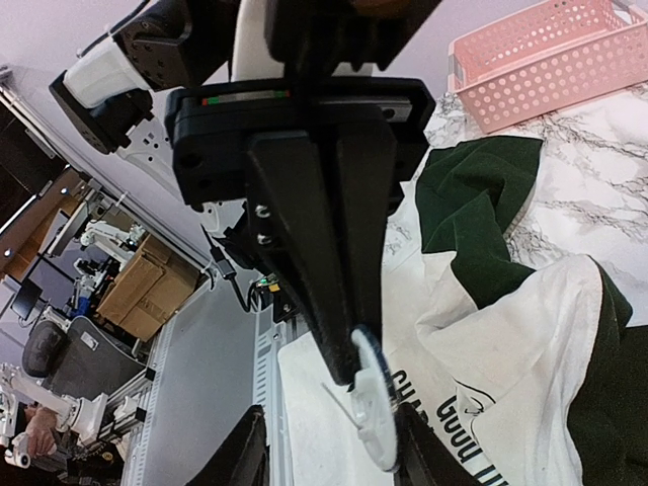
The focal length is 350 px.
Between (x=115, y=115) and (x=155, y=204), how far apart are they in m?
0.39

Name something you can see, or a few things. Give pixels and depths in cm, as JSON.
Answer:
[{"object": "garment", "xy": [528, 335], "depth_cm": 16.4}, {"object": "round brooch", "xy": [373, 405], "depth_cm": 8.4}]

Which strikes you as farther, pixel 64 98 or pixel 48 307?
pixel 48 307

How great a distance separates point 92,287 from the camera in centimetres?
294.1

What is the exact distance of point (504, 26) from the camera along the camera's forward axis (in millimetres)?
447

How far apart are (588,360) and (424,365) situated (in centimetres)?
16.8

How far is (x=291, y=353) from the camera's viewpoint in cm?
42.5

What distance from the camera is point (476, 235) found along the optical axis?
0.28 m

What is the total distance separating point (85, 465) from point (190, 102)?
1.43 metres

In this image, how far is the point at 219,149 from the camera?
0.342 feet

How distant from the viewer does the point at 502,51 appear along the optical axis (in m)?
0.48

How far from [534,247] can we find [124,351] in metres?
1.64

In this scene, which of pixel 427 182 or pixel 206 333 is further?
pixel 206 333

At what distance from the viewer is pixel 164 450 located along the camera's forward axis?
19.75 inches

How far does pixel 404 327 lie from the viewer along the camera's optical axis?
0.34 m

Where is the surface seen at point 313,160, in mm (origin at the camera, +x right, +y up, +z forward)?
(-4, 24, 100)

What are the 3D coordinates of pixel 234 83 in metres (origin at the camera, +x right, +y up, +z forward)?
(-0.032, 0.055, 0.109)
